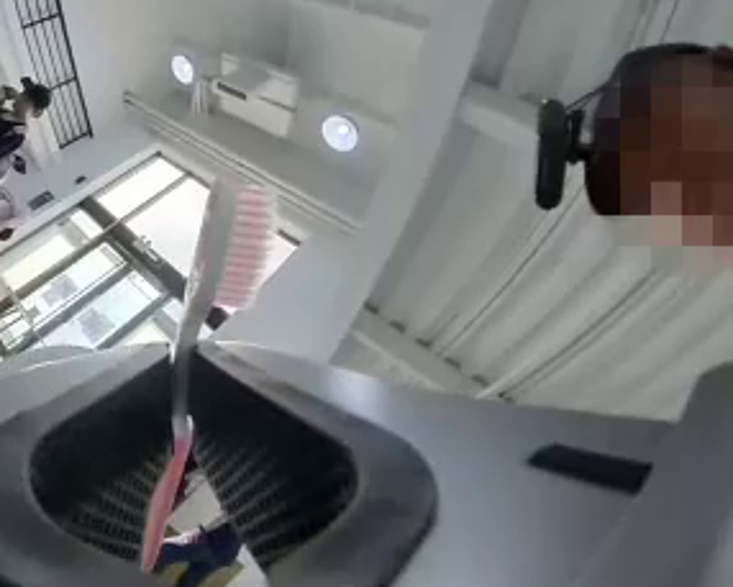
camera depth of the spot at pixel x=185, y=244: 5.41 meters
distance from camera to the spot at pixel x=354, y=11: 4.38 meters
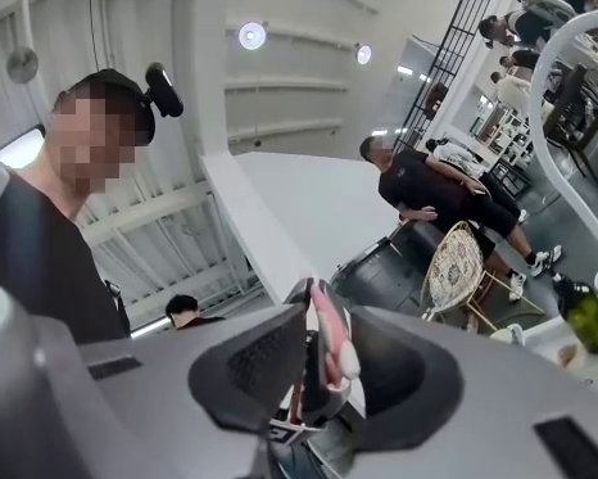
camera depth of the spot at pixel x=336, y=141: 7.06 meters
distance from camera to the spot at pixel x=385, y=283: 1.22 meters
